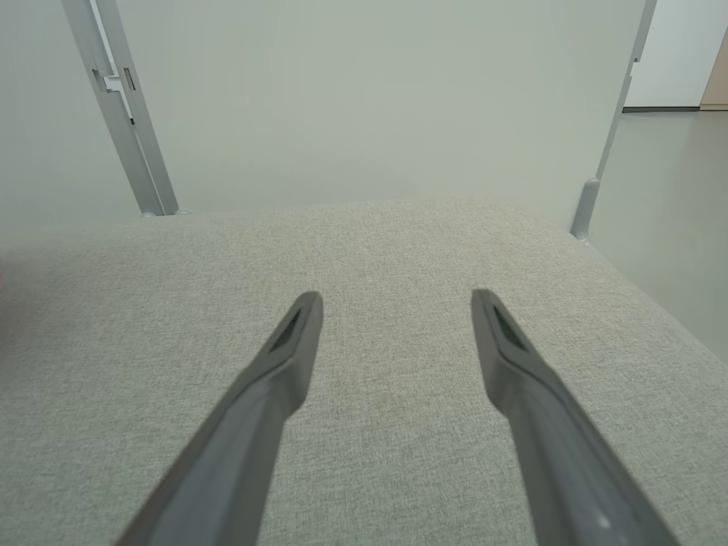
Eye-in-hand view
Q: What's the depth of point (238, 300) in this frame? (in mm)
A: 295 mm
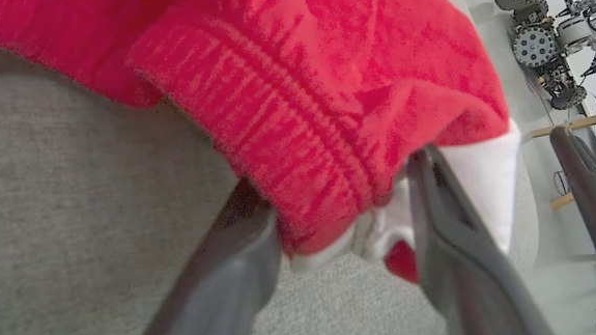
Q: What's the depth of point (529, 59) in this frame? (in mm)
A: 2583 mm
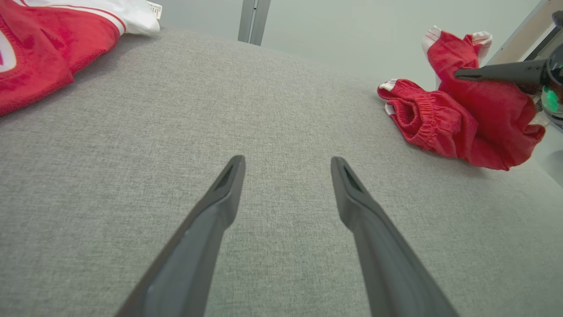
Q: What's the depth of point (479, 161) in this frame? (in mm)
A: 257 mm
